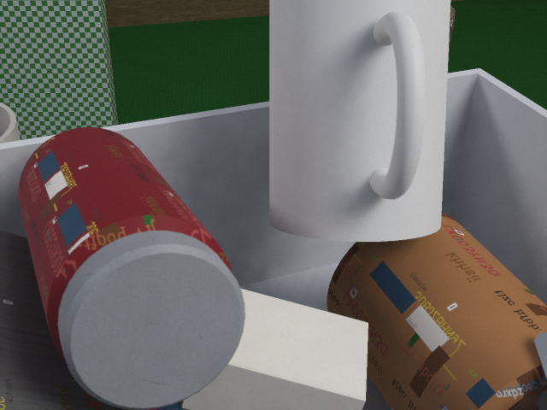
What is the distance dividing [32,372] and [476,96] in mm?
298

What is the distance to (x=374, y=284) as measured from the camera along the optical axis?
339 mm

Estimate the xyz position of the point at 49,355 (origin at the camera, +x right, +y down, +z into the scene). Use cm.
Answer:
(-8.0, 5.4, 26.1)

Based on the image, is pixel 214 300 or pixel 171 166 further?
pixel 171 166

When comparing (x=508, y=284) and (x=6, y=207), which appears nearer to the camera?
(x=508, y=284)

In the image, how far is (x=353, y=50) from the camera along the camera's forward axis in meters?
0.286

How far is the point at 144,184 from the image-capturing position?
0.860 feet

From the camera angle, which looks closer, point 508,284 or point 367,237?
point 367,237

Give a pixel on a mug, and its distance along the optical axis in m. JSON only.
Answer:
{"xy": [357, 117], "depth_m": 0.290}

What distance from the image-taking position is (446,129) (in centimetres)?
44.0

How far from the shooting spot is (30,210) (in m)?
0.287

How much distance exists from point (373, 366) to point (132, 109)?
99.53 inches

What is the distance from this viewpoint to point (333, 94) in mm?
291

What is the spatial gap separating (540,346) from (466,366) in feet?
0.096

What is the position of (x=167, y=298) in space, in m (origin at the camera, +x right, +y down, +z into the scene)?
(-0.032, 0.028, 0.220)

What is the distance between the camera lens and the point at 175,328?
225mm

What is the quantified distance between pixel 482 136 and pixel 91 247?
28.0 cm

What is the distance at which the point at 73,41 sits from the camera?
73.72 inches
